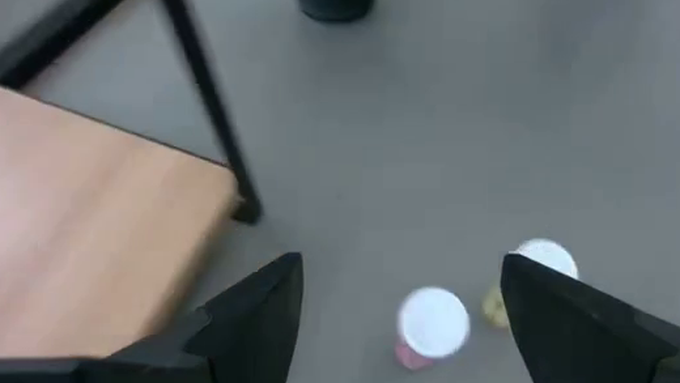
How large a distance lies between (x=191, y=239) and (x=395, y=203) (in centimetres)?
12.0

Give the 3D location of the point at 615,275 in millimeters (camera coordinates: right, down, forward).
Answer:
(160, 48, 234)

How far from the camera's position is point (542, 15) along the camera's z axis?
0.343 meters

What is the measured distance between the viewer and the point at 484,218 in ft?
0.835

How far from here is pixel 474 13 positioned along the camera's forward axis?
345mm

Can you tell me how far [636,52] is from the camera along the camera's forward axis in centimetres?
32.0

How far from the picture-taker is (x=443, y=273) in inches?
9.40

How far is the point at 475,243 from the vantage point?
247 mm

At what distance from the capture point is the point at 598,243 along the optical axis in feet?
0.800

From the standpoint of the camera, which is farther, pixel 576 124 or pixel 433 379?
pixel 576 124

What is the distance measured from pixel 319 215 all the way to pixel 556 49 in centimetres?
23.1

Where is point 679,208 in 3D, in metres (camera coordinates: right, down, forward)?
(0.215, 0.011, 0.253)

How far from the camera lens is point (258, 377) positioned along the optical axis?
0.248 feet

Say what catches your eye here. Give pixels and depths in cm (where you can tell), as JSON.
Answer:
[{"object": "yellow bottle", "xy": [551, 254]}, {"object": "pink bottle", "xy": [430, 324], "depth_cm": 16.7}]

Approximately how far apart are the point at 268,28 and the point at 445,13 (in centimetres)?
14.4

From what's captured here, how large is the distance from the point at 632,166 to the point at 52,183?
0.342m

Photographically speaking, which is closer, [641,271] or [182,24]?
[182,24]

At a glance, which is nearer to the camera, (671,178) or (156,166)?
(156,166)
